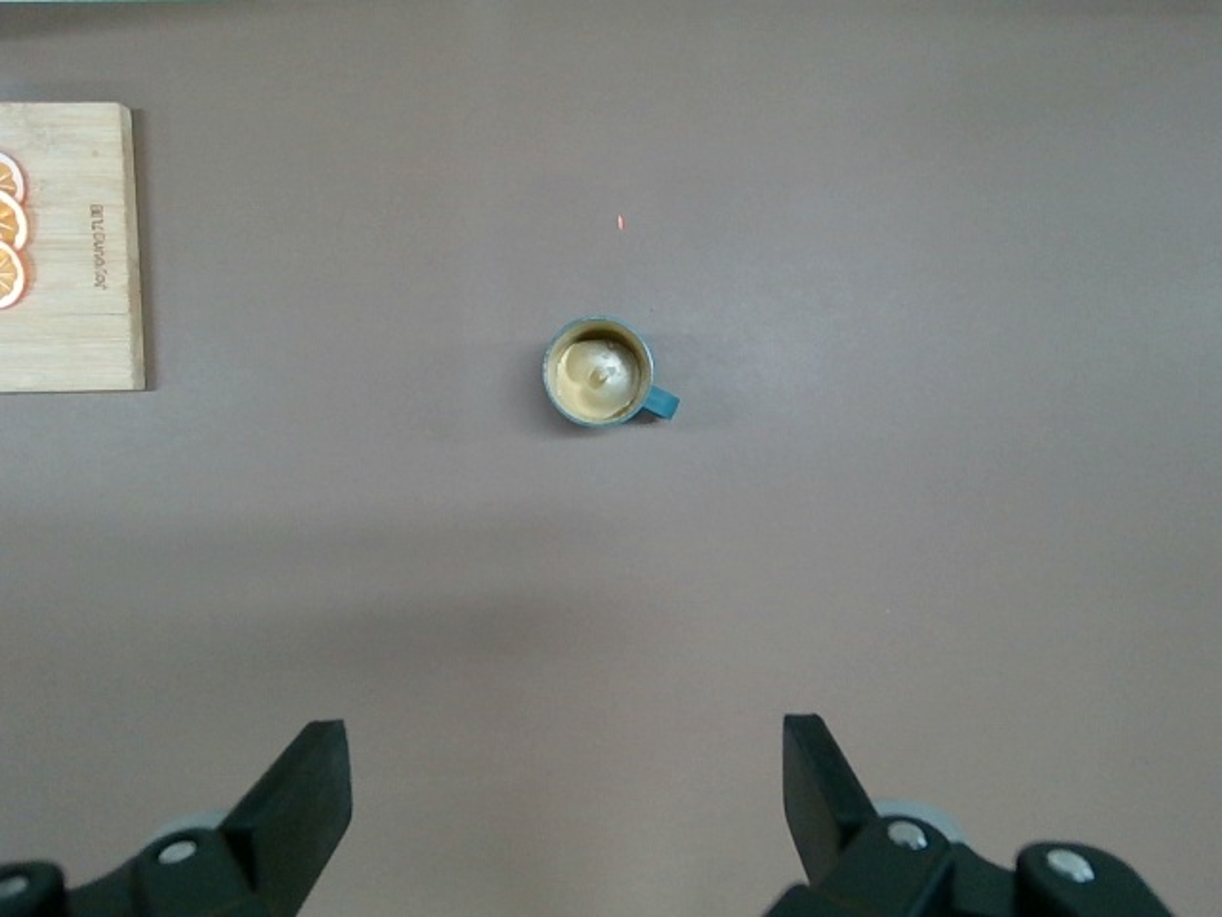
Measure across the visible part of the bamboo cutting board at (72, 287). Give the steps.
True span ~ 23.6 cm
Edges: (72, 104), (72, 390)
Span in pixels = 390 - 104 = 286 px
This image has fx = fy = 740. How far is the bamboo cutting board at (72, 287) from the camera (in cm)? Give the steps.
Distance = focal length * true span / span in pixels = 740 * 23.6 / 286 = 61.1 cm
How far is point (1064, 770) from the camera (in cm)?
66.4
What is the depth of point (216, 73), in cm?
62.0
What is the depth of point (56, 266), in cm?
61.4
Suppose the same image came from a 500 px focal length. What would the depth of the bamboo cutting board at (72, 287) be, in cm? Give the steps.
Distance = focal length * true span / span in pixels = 500 * 23.6 / 286 = 41.3 cm
